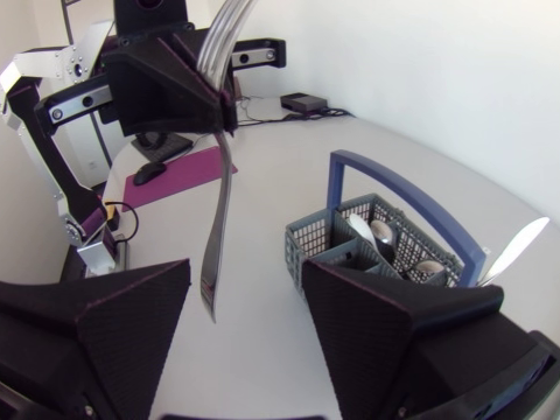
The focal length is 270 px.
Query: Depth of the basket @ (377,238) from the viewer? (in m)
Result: approx. 0.323 meters
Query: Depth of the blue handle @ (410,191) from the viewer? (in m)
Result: approx. 0.205 meters
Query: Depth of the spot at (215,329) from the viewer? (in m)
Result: approx. 0.352 meters
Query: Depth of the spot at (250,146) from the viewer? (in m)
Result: approx. 0.891 meters
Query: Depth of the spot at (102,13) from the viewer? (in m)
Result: approx. 1.662 meters
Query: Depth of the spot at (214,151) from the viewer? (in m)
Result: approx. 0.892 meters
